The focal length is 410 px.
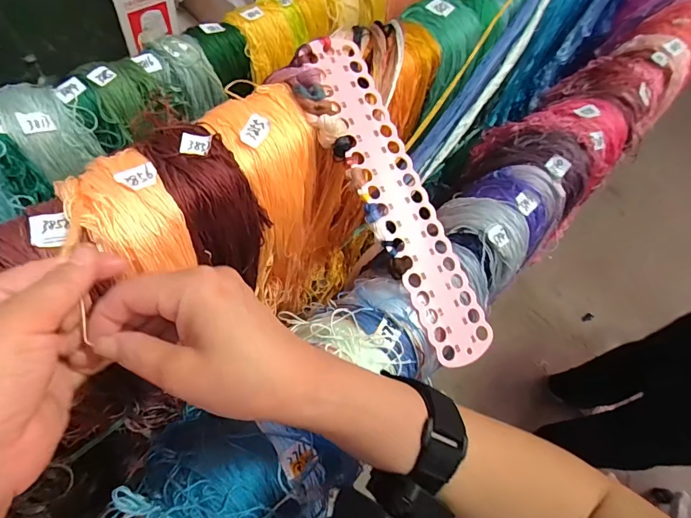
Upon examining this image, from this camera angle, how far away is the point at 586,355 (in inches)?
58.10

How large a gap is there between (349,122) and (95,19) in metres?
0.763

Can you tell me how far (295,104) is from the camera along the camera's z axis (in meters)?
0.333

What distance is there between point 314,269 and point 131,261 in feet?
0.854

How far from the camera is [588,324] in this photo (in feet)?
4.946

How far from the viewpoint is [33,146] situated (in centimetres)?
36.8

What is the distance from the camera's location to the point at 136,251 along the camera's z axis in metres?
0.259

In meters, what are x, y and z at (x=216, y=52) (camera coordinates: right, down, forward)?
(-0.149, -0.237, 0.463)

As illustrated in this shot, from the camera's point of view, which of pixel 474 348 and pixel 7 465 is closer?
pixel 7 465

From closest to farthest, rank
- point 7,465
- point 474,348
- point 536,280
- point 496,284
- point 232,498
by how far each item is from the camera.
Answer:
point 7,465, point 232,498, point 474,348, point 496,284, point 536,280

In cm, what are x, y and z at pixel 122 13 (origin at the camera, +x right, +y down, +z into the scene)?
(-45.7, -50.1, 81.8)

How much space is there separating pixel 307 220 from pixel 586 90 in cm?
39.8

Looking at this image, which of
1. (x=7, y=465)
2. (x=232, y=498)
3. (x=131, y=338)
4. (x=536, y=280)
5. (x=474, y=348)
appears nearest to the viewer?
(x=7, y=465)

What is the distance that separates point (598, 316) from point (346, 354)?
1.489 m

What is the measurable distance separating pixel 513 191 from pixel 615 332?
140.0 cm

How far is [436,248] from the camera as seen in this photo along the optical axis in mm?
350

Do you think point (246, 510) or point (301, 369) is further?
point (246, 510)

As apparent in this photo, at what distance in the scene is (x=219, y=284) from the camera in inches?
7.32

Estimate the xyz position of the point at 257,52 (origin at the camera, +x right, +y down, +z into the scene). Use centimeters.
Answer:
(-10.8, -25.3, 49.6)

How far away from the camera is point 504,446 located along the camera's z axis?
247mm

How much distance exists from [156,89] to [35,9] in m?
0.516

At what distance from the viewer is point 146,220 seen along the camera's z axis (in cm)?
26.1

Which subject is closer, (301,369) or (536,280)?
(301,369)
